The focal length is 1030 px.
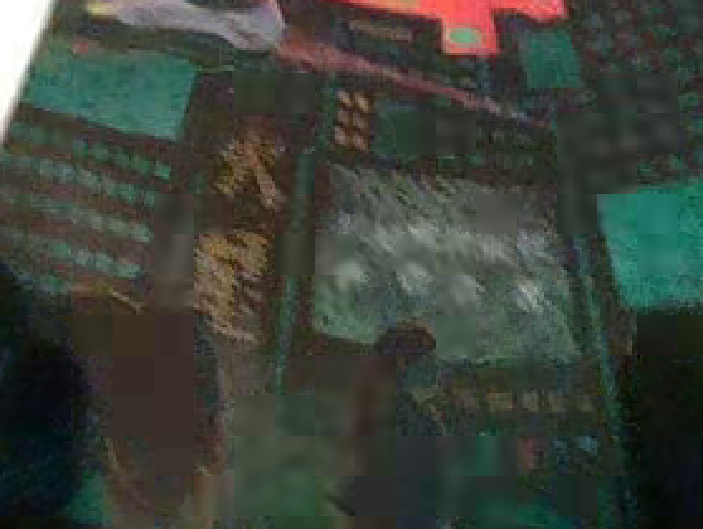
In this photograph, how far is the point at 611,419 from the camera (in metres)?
0.100

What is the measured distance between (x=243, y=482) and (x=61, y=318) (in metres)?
0.026

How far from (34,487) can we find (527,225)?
0.057 meters

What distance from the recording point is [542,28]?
123 millimetres

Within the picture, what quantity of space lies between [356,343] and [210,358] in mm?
15

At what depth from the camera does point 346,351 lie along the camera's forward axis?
0.335 ft

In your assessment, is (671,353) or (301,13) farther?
(301,13)

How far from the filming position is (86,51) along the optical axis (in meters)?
0.122

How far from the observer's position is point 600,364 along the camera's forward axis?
0.103 meters

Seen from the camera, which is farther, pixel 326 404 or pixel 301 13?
pixel 301 13

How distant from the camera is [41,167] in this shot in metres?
0.113

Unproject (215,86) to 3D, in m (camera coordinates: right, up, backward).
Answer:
(-0.016, 0.021, -0.118)

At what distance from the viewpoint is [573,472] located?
9.7cm

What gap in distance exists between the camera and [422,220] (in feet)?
0.361

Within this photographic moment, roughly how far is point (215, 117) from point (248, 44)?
11 millimetres

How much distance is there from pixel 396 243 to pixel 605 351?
2.3 cm

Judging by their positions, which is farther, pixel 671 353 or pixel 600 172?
pixel 600 172

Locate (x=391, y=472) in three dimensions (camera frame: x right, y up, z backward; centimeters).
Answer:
(0.4, -1.9, -9.6)

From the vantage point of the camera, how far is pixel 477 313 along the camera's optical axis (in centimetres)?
10.5

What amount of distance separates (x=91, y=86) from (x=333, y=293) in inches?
1.57

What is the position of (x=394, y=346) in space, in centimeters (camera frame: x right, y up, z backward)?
(0.4, -0.8, -10.3)
